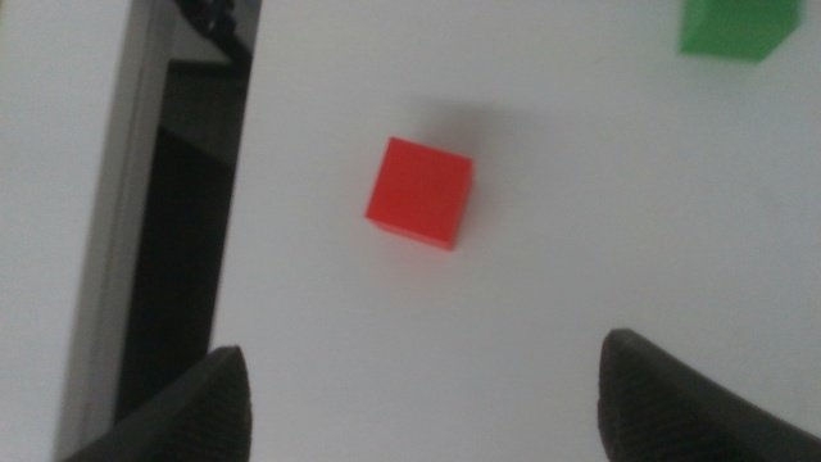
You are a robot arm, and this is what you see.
Input: If the robot picked up the red cube located at (426, 175), would it need to carry it left or right to reach the green cube located at (736, 30)?
[A] right
[B] left
Output: [A]
Input: Image-space vertical direction of the green cube located at (736, 30) relative to the red cube located at (426, 175): up or down?
[A] up
[B] down
Output: [A]
